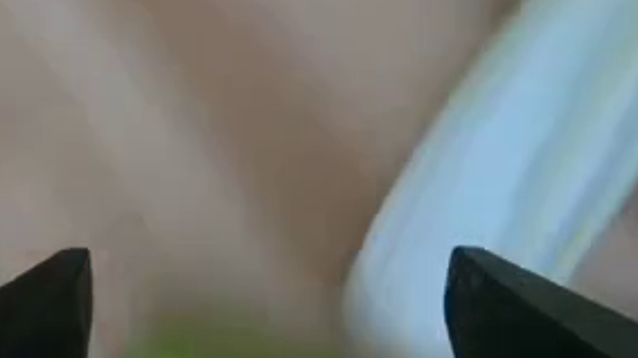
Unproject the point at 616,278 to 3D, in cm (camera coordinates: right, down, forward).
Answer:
(8.5, 2.9, 23.2)

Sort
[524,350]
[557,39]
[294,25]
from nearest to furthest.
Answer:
1. [524,350]
2. [557,39]
3. [294,25]

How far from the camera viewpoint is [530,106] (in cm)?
18.9

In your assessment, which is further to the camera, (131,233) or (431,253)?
(131,233)

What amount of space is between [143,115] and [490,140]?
10.5cm

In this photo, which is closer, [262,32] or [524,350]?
[524,350]

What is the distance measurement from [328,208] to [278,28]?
5.7 centimetres

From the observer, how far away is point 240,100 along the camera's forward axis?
22.6 centimetres

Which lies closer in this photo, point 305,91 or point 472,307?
point 472,307

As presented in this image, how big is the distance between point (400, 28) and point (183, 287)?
4.13 inches

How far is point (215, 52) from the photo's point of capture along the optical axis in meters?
0.224

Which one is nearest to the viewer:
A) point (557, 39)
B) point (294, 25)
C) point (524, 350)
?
point (524, 350)

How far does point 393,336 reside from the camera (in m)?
0.199

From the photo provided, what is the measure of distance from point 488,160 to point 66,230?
0.133 metres

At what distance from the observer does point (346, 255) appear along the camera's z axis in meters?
0.233

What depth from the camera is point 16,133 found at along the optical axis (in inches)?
9.00

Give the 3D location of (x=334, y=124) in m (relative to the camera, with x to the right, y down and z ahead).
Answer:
(0.004, -0.017, 0.227)

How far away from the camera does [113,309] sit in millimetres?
237

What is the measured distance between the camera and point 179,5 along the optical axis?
222 millimetres

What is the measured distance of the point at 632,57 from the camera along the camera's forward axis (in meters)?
0.191

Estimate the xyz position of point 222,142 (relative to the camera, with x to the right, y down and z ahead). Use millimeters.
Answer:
(-31, -11, 228)

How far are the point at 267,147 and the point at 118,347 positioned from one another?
8.4cm
